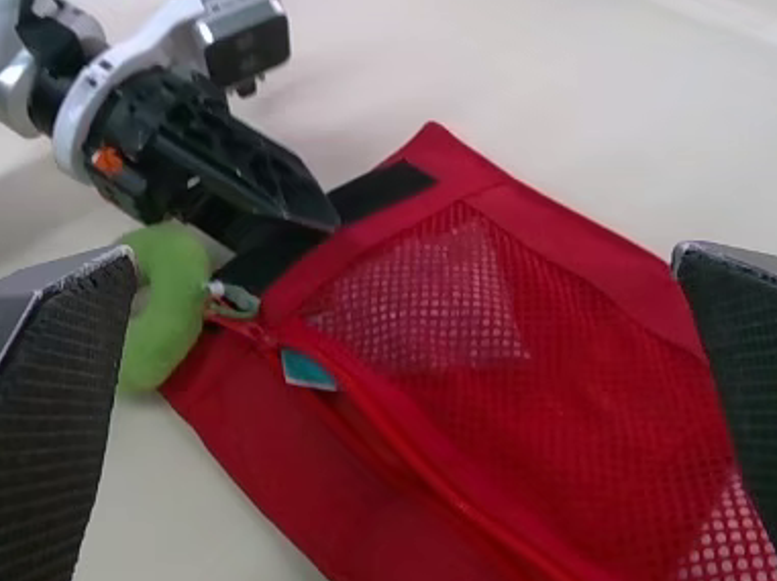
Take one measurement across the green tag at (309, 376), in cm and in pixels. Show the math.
True size ≈ 2.2 cm
Endpoints: (282, 361), (334, 390)
Apparent size = √((334 − 282)² + (390 − 361)²) = 60 px
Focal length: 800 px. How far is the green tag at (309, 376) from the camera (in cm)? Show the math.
Depth = focal length × true size ÷ apparent size = 800 × 2.2 ÷ 60 = 29.3 cm
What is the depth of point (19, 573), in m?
0.067
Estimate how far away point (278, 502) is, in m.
0.255
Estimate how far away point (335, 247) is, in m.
0.328
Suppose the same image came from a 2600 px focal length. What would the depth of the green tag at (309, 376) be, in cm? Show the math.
Depth = focal length × true size ÷ apparent size = 2600 × 2.2 ÷ 60 = 95.3 cm
